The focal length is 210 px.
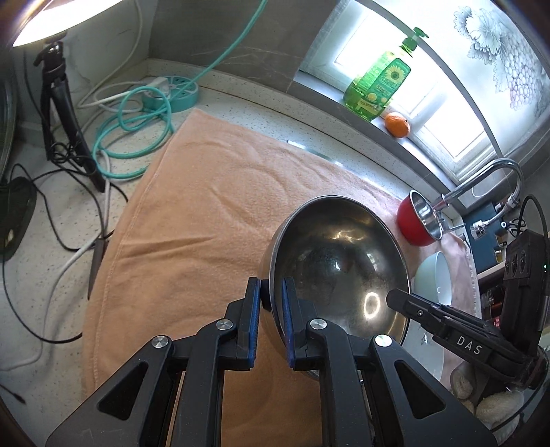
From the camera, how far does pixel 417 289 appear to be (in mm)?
261

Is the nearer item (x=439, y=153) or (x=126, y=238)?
(x=126, y=238)

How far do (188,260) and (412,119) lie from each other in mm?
697

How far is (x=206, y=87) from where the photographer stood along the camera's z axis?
0.39m

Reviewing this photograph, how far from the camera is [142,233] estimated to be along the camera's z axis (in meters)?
0.18

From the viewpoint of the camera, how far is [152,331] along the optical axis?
5.93 inches

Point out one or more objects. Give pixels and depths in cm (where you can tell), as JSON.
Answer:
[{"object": "pale blue bowl", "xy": [433, 278], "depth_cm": 23.3}, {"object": "green soap bottle", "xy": [377, 86], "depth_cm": 33.6}, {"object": "orange towel", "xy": [213, 213], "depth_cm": 22.3}, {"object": "tripod", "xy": [65, 113]}, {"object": "large steel bowl", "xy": [340, 265], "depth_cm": 18.4}]

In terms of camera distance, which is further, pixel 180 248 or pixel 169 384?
pixel 180 248

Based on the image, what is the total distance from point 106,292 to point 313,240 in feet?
0.64

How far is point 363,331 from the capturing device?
0.541ft

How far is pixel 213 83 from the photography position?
381 mm

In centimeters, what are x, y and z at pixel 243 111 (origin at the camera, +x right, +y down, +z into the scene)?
(-5.8, -24.5, 39.1)

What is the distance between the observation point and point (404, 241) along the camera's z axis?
33.8 cm

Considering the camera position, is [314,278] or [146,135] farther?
[146,135]

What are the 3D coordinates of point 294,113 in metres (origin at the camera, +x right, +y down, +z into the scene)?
(0.054, -0.263, 0.432)

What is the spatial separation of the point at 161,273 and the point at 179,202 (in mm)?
78

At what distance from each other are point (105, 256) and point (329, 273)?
0.696ft

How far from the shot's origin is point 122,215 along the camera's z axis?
177 mm
